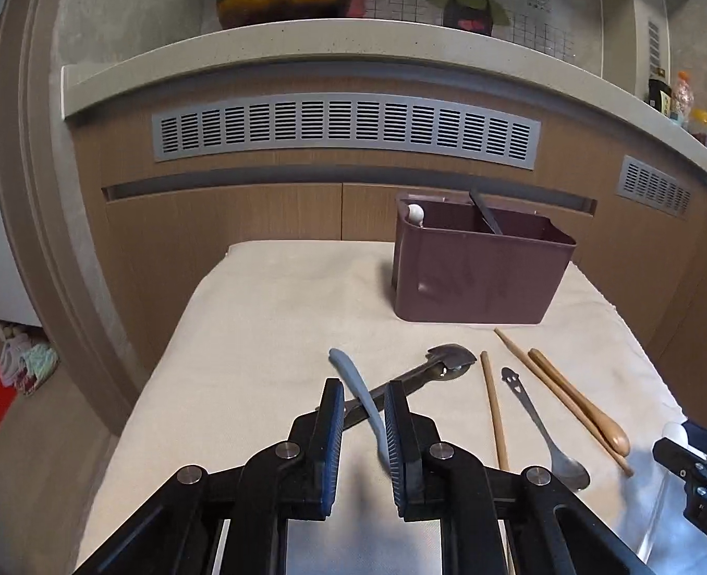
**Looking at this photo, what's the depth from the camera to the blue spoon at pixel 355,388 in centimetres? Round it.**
24

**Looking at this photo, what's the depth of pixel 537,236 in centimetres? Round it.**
33

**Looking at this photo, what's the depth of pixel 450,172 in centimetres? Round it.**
43

